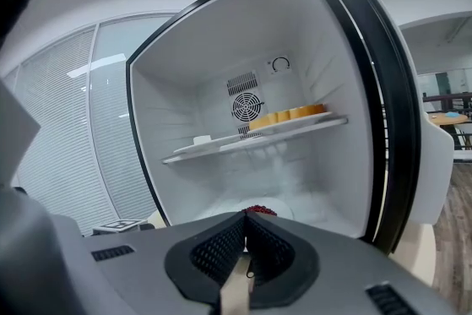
For the round fan grille versus the fridge, closer to the camera is the fridge.
In reality, the round fan grille is 0.081 metres wide.
